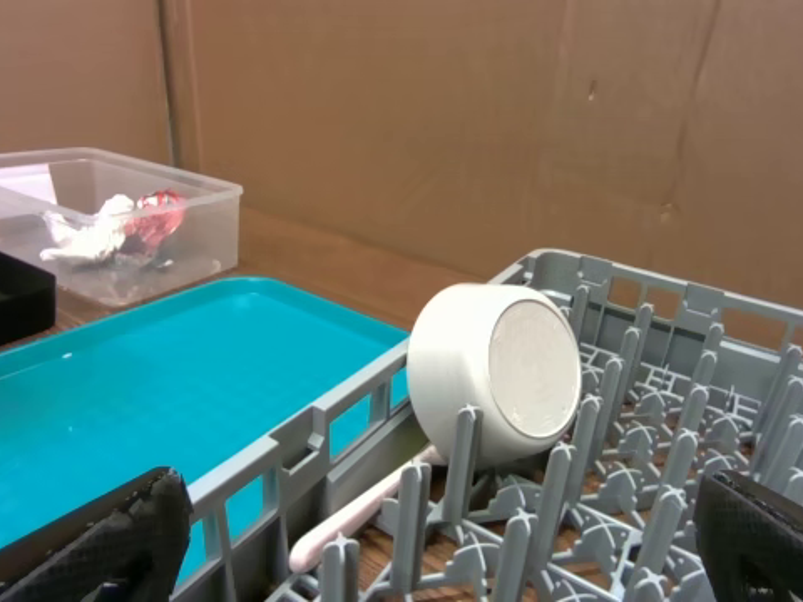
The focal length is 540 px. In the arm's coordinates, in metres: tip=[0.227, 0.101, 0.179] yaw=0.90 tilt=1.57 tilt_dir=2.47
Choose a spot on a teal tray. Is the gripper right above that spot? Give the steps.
Teal tray: pixel (151, 390)
Spot straight below the gripper: below the image
Error right in the image ≈ -0.210 m
Error up in the image ≈ 0.280 m
Image right, in the arm's axes = (cos(yaw), sin(yaw)) = (cos(0.90), sin(0.90)) = (0.622, 0.783)
Image up, in the arm's axes = (-sin(yaw), cos(yaw)) = (-0.783, 0.622)
Move = error right × image right + error up × image up = -0.210 × (0.622, 0.783) + 0.280 × (-0.783, 0.622) = (-0.350, 0.010) m
New position = tip + move = (0.227, 0.101) + (-0.350, 0.010) = (-0.123, 0.111) m
Distance to move = √((-0.350)² + 0.010²) = 0.350 m
Lined up (within 0.02 m)? 0.350 ≥ 0.02, so no
